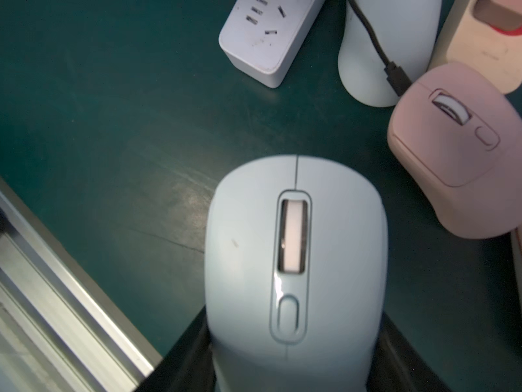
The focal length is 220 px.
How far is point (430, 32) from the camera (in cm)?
13.5
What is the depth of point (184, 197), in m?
0.169
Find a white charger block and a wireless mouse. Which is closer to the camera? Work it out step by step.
White charger block: pixel (265, 29), depth ≈ 14.4 cm
Wireless mouse: pixel (461, 142), depth ≈ 12.3 cm
Comparison: 12.3 < 14.4
Answer: wireless mouse
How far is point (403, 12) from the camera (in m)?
0.135
